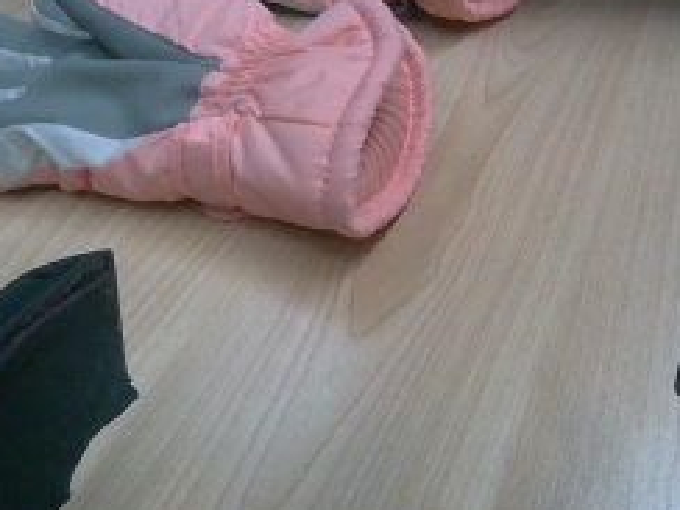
> Which of the surface at (168, 266) and the surface at (631, 477) is at the greater distance from the camera?
the surface at (168, 266)
> At what distance from the camera does the surface at (176, 430) appear (centimeters)?
14.9cm
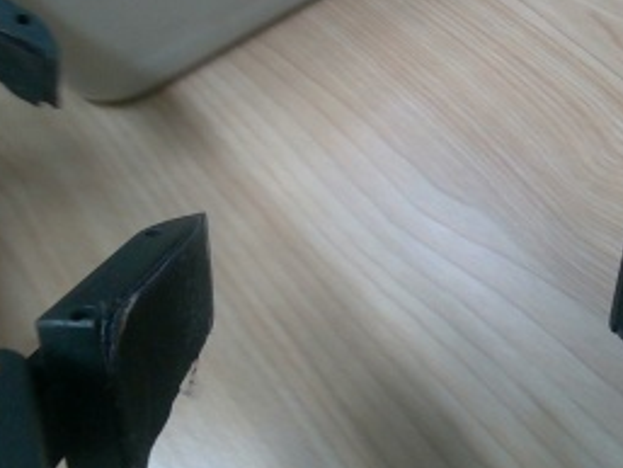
> Which of the surface at (403, 323) and the surface at (236, 90) is at the greater distance from the camera?
the surface at (236, 90)
> At what distance from the camera does the surface at (609, 347) appear (centimeters)?
13.0cm
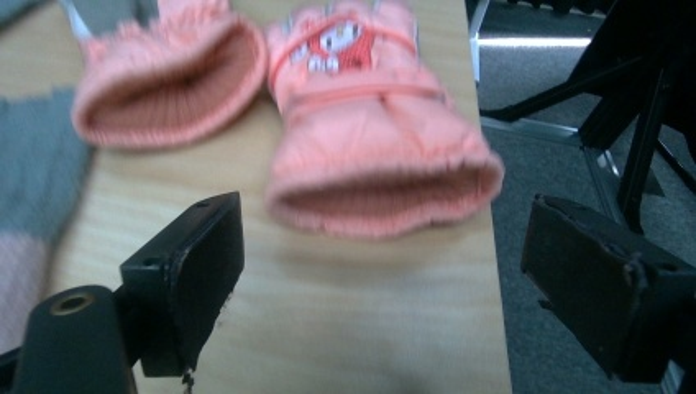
> Which of the surface at (338, 196) and the surface at (74, 79) is at the greater distance from the camera?
the surface at (74, 79)
> At what distance from the camera does the surface at (151, 127) appear (centimeters)?
18.1cm
